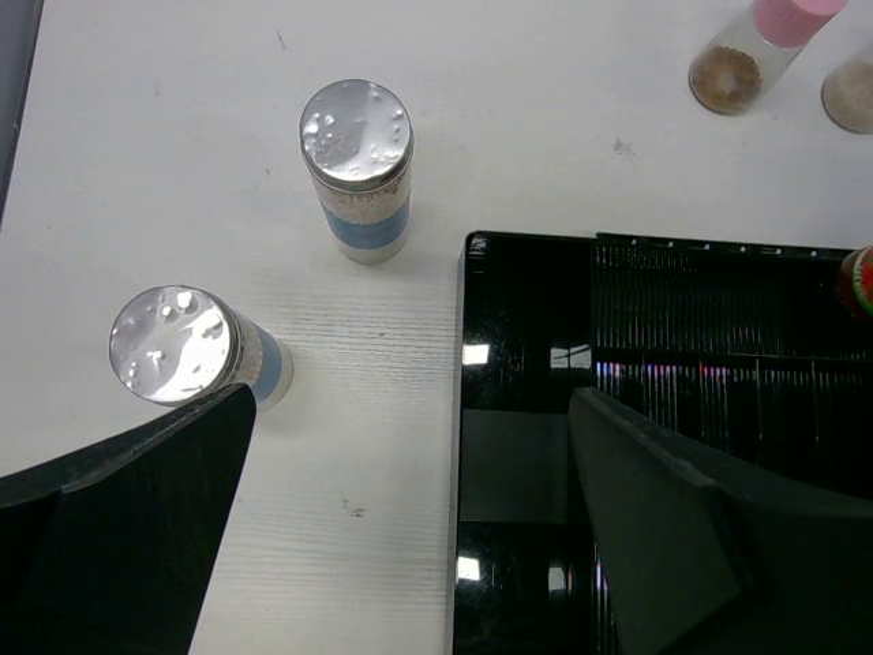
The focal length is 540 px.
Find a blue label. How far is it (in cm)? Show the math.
Position in the image: (374, 235)
Opposite edges: (331, 228), (407, 222)
Apparent span = sqrt((407 - 331)^2 + (228 - 222)^2) = 76 px
Actual span ≈ 5.1 cm
Depth = focal length * actual span / apparent span = 540 * 5.1 / 76 = 36.2 cm
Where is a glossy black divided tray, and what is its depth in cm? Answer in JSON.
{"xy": [729, 341], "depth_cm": 40.5}
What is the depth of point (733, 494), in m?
0.073
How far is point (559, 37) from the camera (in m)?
0.452
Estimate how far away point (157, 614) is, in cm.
9.8
